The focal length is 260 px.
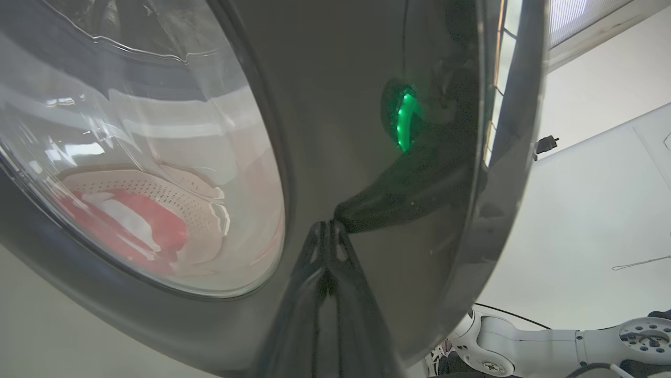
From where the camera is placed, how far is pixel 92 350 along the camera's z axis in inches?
15.84
